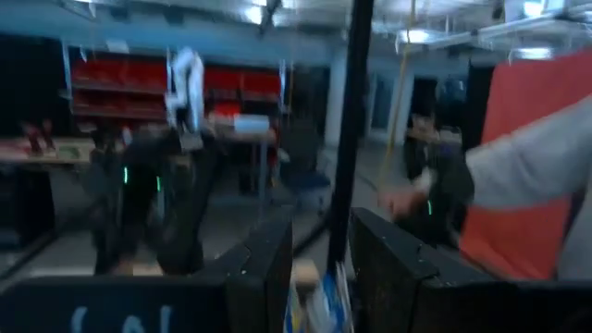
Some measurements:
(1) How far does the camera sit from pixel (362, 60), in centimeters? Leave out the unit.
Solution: 60.5
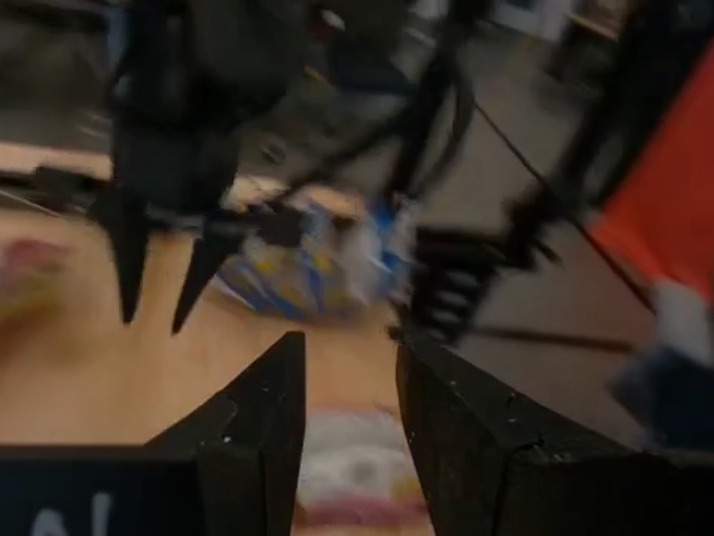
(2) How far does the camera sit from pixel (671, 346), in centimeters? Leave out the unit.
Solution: 101.2
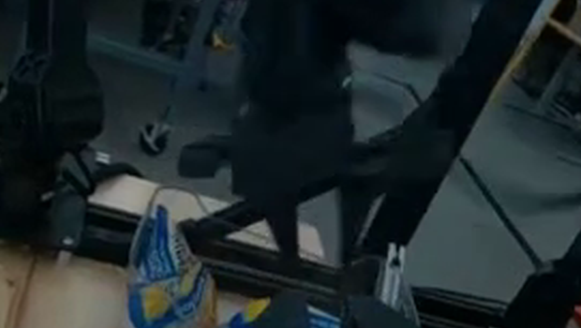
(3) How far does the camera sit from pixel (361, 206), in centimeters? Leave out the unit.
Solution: 46.1
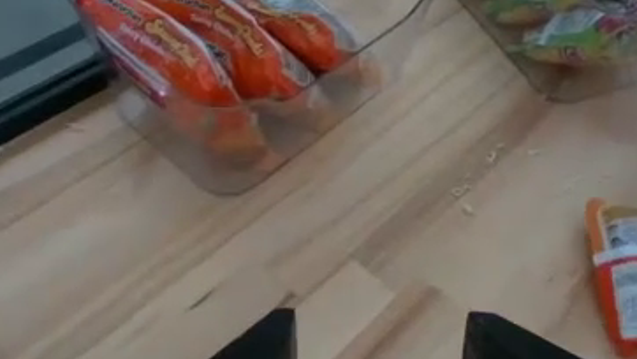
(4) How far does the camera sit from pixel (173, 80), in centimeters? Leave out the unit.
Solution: 36.7
